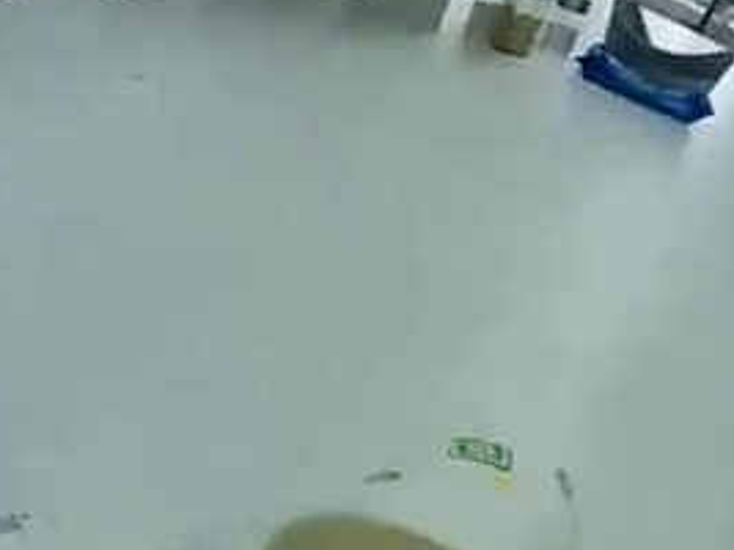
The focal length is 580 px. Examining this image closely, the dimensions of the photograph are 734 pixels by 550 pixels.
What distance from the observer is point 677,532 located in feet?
0.63

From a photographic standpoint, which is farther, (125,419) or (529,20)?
(529,20)

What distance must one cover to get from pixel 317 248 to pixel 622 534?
20.0cm

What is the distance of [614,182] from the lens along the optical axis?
0.44 m

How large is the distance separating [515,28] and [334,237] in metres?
0.48

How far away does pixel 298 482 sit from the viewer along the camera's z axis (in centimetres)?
19.8

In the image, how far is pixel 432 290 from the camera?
291mm

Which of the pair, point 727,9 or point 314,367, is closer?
point 314,367

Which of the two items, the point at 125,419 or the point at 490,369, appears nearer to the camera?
the point at 125,419

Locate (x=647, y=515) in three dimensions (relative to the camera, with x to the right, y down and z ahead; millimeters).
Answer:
(110, 96, 199)

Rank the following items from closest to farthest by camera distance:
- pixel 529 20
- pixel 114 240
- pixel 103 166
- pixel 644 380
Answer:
1. pixel 644 380
2. pixel 114 240
3. pixel 103 166
4. pixel 529 20

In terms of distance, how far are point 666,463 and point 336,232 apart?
0.20 m

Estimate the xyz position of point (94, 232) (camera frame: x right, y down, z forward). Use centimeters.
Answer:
(-15.0, -2.8, 29.2)

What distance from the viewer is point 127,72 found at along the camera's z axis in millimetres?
465

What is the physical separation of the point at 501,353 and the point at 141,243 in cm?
19.2

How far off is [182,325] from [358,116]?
24.8cm

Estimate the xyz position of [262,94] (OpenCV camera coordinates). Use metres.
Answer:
(-0.090, -0.143, 0.450)

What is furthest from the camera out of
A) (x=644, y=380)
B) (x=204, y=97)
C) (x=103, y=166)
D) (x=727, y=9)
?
(x=727, y=9)

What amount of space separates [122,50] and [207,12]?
0.16 m

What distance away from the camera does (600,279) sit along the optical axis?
1.063 ft

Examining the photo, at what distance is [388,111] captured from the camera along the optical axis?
0.46 meters

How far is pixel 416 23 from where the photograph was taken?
2.273ft

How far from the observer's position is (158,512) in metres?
0.18
